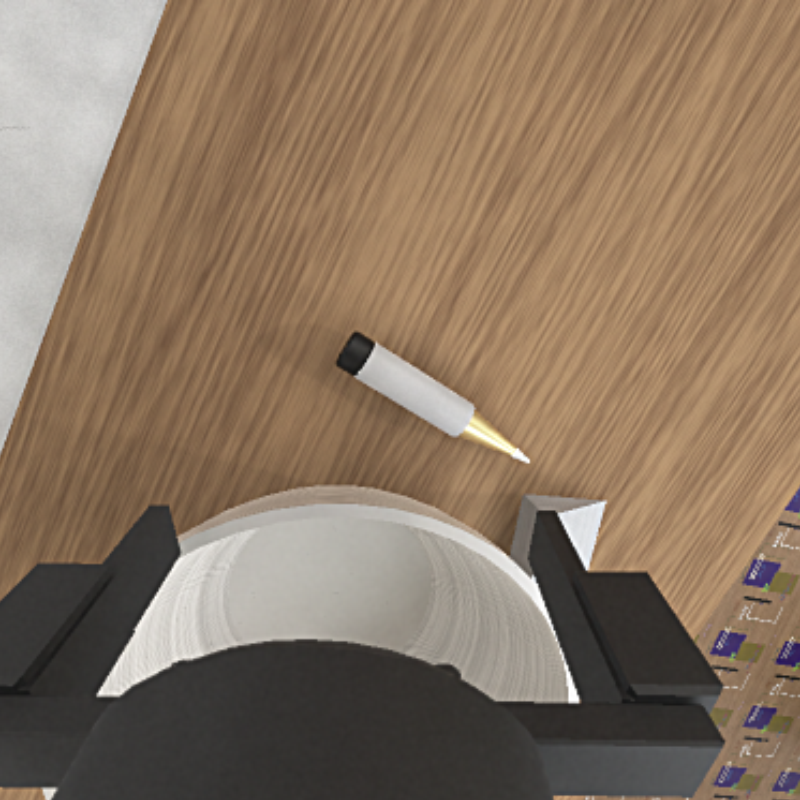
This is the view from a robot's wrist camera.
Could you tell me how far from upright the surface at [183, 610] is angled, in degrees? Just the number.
26
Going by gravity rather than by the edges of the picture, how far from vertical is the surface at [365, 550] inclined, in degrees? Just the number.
90
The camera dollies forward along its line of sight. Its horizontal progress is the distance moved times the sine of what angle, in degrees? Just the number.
14
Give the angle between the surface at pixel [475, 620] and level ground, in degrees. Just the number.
64
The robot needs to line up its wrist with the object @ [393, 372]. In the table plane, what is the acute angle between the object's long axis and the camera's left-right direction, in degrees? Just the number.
33
